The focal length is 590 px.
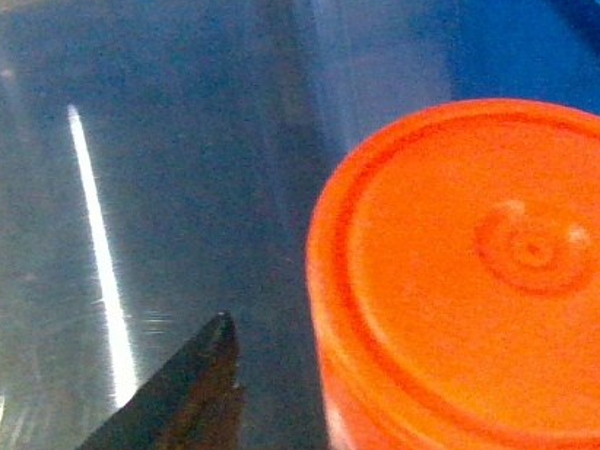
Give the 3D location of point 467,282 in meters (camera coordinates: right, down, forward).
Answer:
(0.017, 0.006, 0.060)

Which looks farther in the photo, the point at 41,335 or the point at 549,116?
the point at 41,335

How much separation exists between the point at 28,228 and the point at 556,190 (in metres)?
0.17

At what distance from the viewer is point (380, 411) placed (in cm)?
5.6

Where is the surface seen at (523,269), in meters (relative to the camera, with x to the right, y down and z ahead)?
(0.024, 0.005, 0.060)

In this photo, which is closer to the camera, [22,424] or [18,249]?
[22,424]

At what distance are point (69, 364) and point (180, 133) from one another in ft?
0.31

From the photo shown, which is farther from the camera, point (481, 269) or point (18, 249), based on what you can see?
point (18, 249)

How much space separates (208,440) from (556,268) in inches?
2.05

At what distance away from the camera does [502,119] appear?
69 millimetres

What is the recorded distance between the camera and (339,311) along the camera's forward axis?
0.06m

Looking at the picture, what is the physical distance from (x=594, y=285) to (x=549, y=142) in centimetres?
1.8

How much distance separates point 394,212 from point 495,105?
2.0cm

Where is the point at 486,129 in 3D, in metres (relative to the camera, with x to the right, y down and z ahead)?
(0.022, -0.012, 0.068)

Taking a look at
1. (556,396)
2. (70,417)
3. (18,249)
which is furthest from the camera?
(18,249)

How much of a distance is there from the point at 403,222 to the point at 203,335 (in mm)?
42

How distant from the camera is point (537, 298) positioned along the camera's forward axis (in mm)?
59

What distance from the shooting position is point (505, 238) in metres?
0.06

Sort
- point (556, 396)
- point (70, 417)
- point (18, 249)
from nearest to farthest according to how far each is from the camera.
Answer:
point (556, 396) < point (70, 417) < point (18, 249)

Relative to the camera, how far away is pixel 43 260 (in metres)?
0.19

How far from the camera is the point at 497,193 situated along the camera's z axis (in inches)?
2.52

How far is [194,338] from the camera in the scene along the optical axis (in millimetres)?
92

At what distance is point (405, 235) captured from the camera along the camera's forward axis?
63 mm
